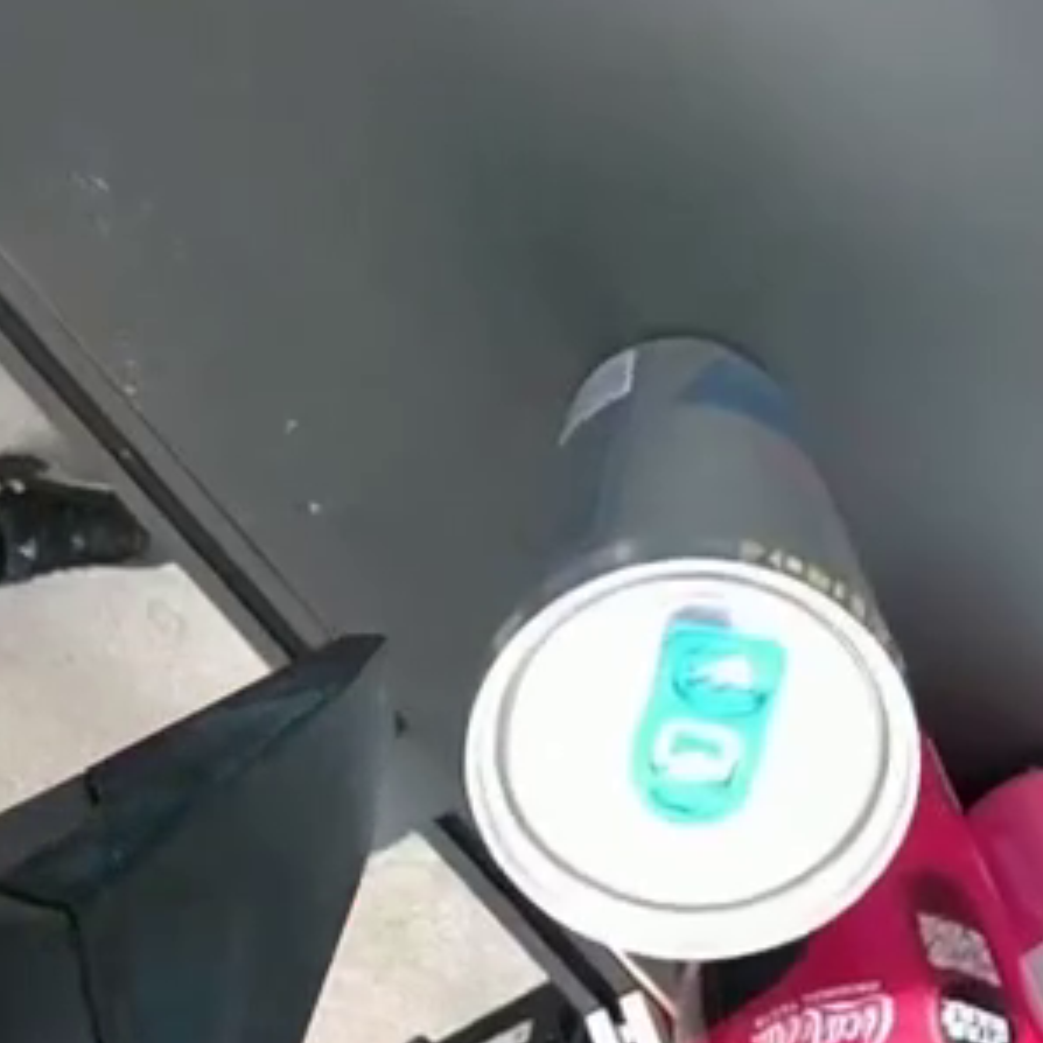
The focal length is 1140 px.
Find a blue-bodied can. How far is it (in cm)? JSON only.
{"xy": [691, 768], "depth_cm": 13.8}
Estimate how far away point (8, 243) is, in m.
0.26
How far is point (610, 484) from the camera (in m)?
0.16
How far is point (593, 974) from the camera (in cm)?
32.1
